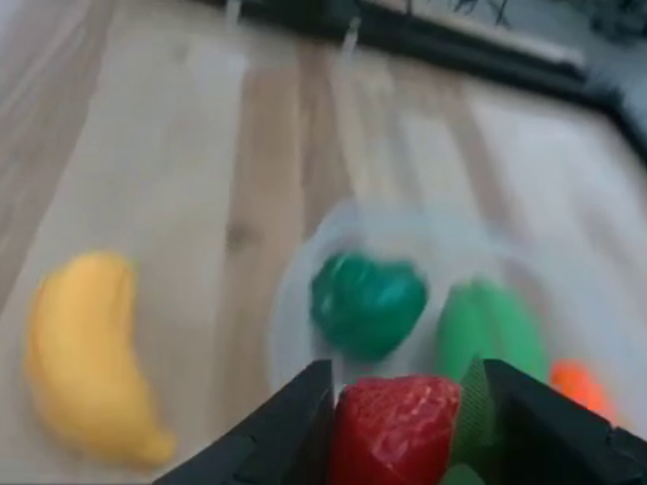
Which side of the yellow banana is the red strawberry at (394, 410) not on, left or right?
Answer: left
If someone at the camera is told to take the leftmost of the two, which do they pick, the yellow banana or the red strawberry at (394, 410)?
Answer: the yellow banana
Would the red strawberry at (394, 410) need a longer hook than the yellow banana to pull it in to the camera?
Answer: no
